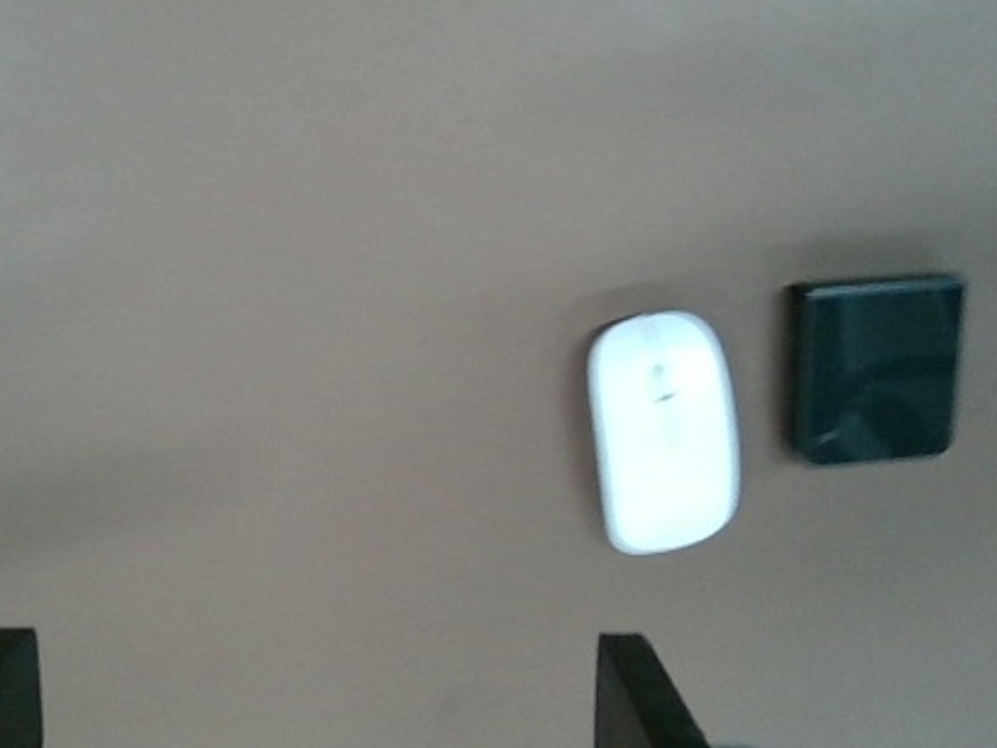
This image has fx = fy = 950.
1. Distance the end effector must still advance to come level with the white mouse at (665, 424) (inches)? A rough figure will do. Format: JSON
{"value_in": 10}
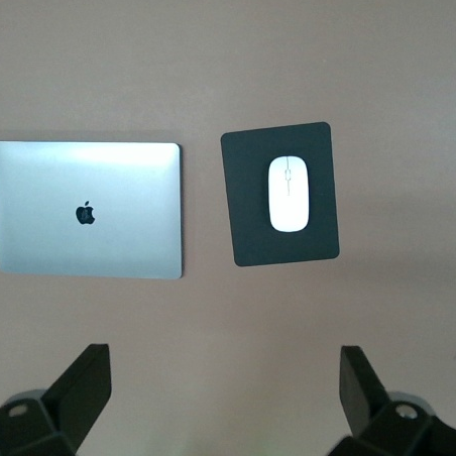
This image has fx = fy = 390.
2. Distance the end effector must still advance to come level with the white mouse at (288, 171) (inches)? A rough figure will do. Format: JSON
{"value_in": 16}
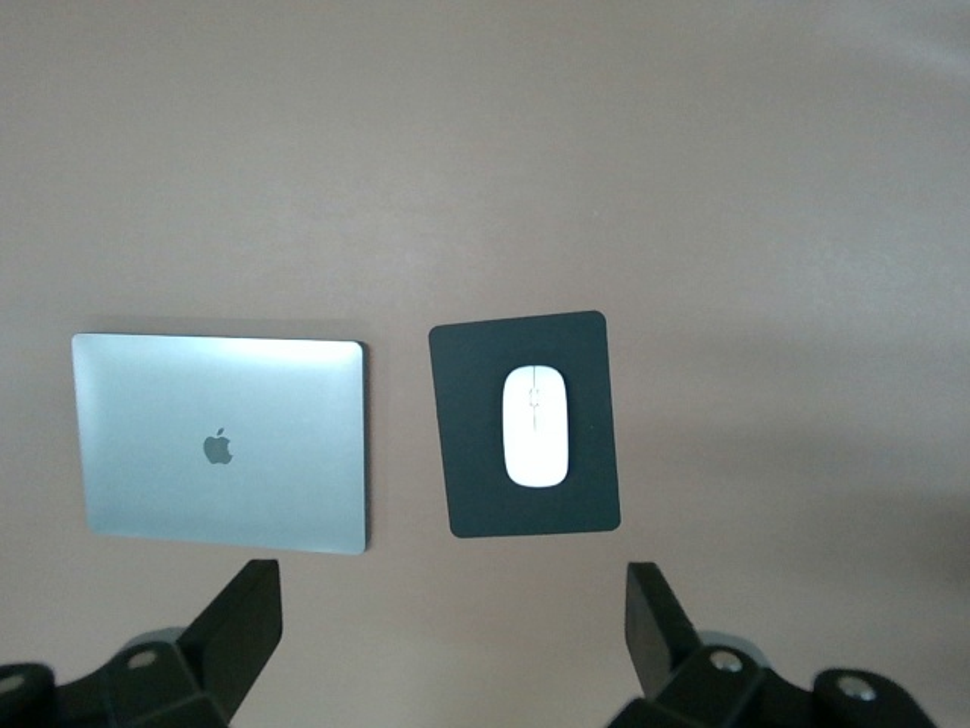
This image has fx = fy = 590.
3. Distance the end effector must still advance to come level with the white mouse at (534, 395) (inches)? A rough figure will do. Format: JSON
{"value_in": 14}
